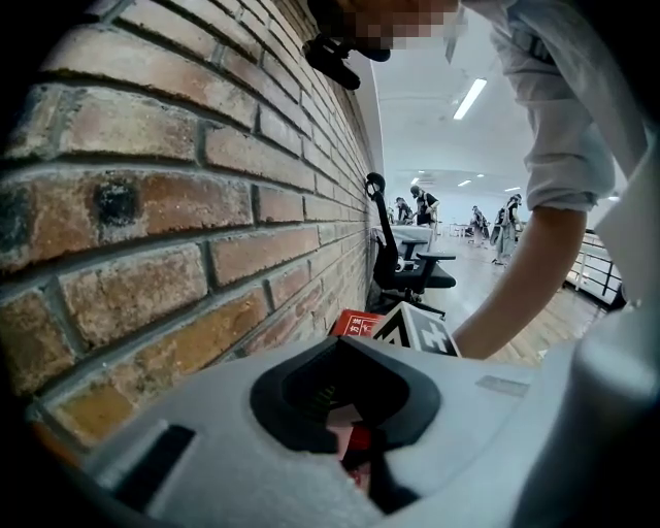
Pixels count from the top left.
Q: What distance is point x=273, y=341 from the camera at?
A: ~20.9 cm
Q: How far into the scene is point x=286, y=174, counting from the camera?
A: ~22.0 cm
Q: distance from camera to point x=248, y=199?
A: ~15.8 cm
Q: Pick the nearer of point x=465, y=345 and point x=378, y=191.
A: point x=465, y=345
